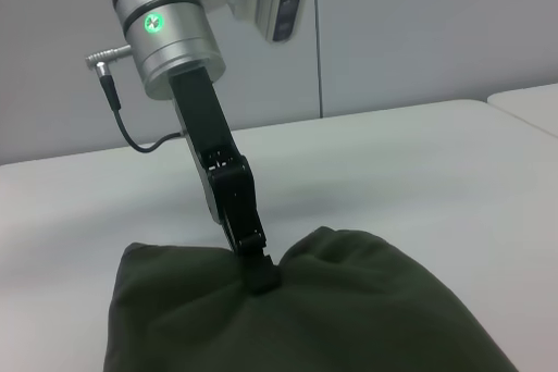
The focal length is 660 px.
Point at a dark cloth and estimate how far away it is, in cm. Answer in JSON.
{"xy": [359, 329], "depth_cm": 38.3}
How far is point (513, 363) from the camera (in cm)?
37.7
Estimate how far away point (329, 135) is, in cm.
74.8
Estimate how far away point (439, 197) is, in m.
0.581
